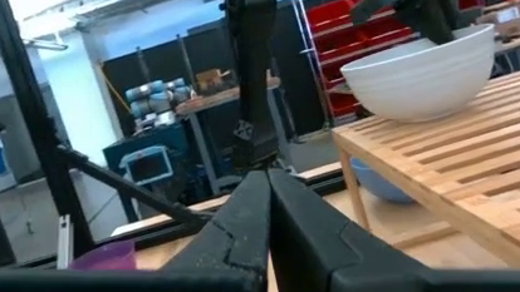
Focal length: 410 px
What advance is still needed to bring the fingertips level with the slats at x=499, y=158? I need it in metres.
0.140m forward.
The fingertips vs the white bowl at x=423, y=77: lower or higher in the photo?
The fingertips are lower in the photo.
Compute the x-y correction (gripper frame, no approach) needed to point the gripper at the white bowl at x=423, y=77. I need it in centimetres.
The gripper should go 15.2cm right and 3.1cm down.
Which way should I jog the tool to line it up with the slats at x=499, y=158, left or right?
Right.
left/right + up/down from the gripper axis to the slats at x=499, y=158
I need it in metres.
Move 0.168m right and 0.063m down.
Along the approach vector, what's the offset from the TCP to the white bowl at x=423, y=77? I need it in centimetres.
Still 22.5cm.
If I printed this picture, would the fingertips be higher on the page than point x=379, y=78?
No.
